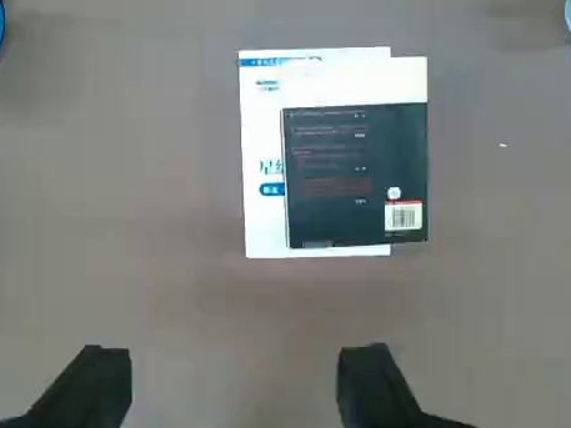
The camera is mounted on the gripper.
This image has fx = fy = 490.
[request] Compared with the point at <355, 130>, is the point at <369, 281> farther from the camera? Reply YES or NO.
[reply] YES
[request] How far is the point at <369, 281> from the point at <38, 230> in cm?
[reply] 43.2
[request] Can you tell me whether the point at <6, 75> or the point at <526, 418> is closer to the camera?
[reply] point at <6, 75>
